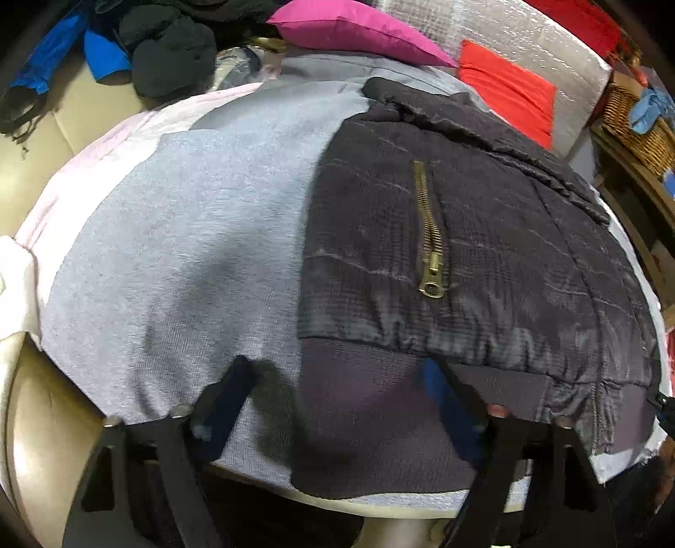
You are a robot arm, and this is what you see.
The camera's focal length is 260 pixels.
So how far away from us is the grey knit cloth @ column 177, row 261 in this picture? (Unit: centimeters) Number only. 13.2
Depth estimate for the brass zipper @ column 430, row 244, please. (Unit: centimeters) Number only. 13.8
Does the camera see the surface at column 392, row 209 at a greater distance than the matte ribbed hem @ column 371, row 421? Yep
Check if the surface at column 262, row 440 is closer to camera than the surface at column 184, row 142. Yep
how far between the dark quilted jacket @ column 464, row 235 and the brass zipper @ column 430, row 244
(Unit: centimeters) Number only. 3.0
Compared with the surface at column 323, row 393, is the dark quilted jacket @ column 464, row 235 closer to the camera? Nope
